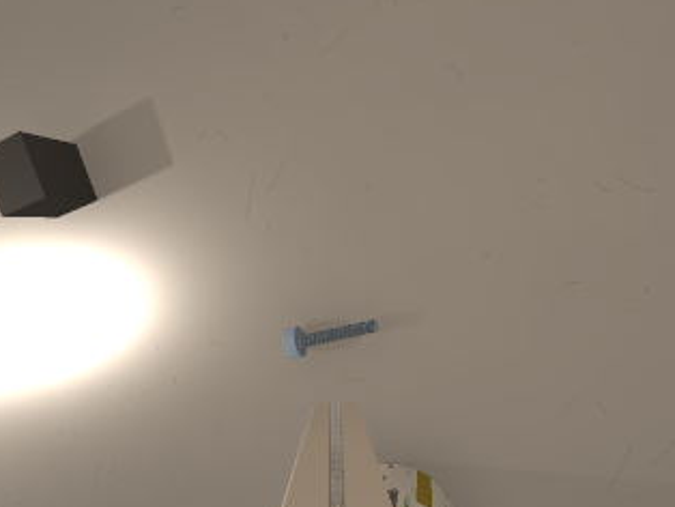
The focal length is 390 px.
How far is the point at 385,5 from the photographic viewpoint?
218mm

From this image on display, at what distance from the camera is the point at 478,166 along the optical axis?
211 millimetres

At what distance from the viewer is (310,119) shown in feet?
0.75

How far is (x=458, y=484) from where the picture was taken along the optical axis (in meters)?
0.22

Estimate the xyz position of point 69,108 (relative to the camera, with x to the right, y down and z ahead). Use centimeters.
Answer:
(-17.2, -8.9, 26.5)

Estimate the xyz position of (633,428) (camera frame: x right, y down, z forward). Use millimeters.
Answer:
(160, 97, 199)

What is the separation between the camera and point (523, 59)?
20.4 cm

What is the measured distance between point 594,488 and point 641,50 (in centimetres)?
22.4

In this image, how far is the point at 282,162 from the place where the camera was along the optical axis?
0.23m

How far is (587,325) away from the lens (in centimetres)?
20.2

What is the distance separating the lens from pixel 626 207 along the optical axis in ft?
0.65
